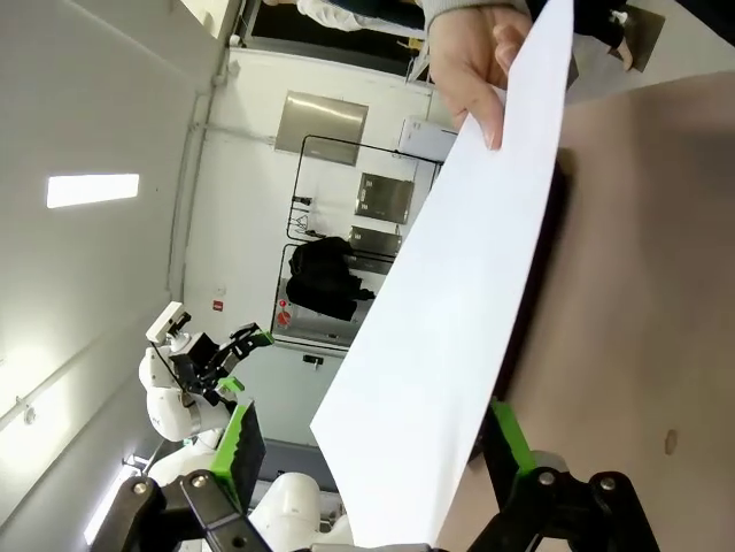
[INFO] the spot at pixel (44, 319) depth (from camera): 2.0 m
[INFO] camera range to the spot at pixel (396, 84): 3.8 m
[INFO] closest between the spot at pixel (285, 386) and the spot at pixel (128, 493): the spot at pixel (128, 493)
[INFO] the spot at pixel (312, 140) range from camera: 3.9 m
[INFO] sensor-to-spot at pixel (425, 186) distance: 4.1 m
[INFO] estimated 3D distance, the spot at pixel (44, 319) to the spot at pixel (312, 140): 2.9 m
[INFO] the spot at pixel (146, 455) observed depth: 3.8 m
